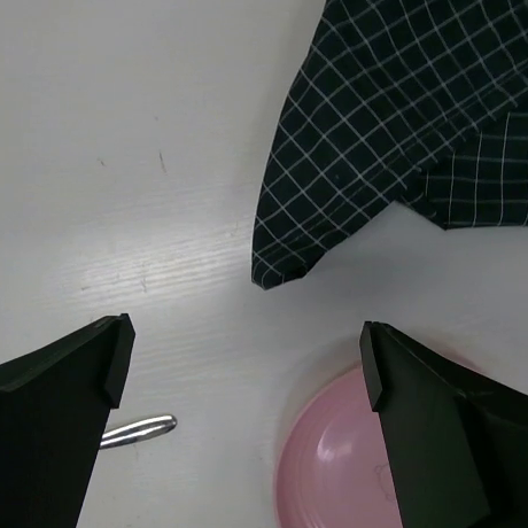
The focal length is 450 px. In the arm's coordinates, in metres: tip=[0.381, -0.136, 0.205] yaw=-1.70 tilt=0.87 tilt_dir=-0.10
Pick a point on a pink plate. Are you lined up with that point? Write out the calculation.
Pink plate: at (334, 488)
Spot straight below the gripper: (262, 297)
Error right in the picture ≈ 0.057 m
Error up in the picture ≈ -0.147 m
Picture right, in the arm's axes = (cos(yaw), sin(yaw)) = (cos(-1.70), sin(-1.70)) = (-0.129, -0.992)
Picture up, in the arm's axes = (-sin(yaw), cos(yaw)) = (0.992, -0.129)
Move = error right × picture right + error up × picture up = 0.057 × (-0.129, -0.992) + (-0.147) × (0.992, -0.129) = (-0.153, -0.038) m
New position = tip + move = (0.381, -0.136) + (-0.153, -0.038) = (0.228, -0.174) m
Length of the move = √((-0.153)² + (-0.038)²) = 0.158 m
Lined up (within 0.02 m)? 0.158 ≥ 0.02, so no
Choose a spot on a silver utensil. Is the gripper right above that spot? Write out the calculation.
Silver utensil: at (145, 429)
Spot straight below the gripper: (262, 297)
Error right in the picture ≈ -0.090 m
Error up in the picture ≈ -0.105 m
Picture right, in the arm's axes = (cos(yaw), sin(yaw)) = (cos(-1.70), sin(-1.70)) = (-0.129, -0.992)
Picture up, in the arm's axes = (-sin(yaw), cos(yaw)) = (0.992, -0.129)
Move = error right × picture right + error up × picture up = -0.090 × (-0.129, -0.992) + (-0.105) × (0.992, -0.129) = (-0.093, 0.103) m
New position = tip + move = (0.381, -0.136) + (-0.093, 0.103) = (0.288, -0.033) m
Length of the move = √((-0.093)² + 0.103²) = 0.139 m
Lined up (within 0.02 m)? 0.139 ≥ 0.02, so no
